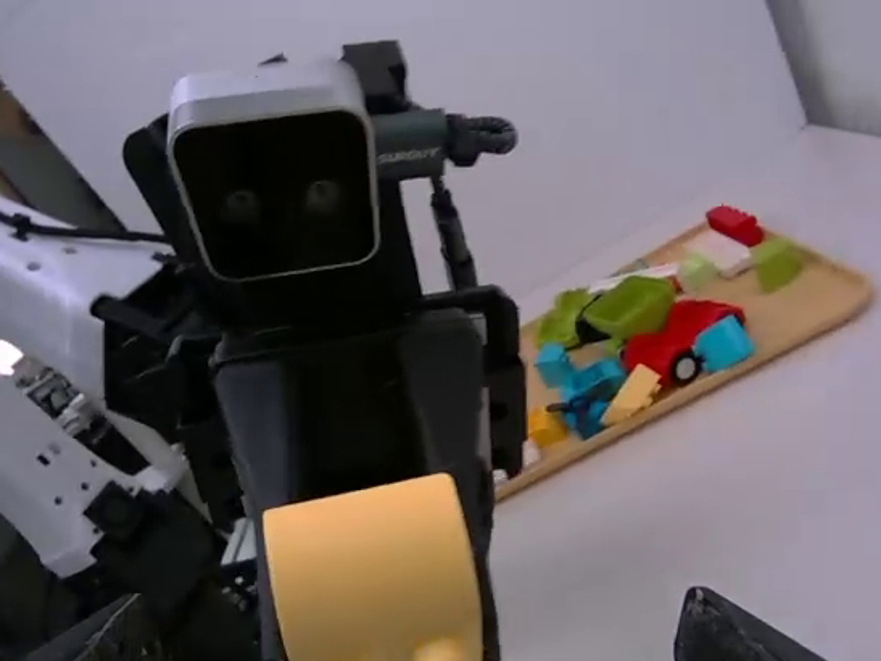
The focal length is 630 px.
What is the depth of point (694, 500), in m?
0.420
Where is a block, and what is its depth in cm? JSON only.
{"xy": [376, 597], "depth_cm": 10.1}
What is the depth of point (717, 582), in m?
0.365
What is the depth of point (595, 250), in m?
0.832
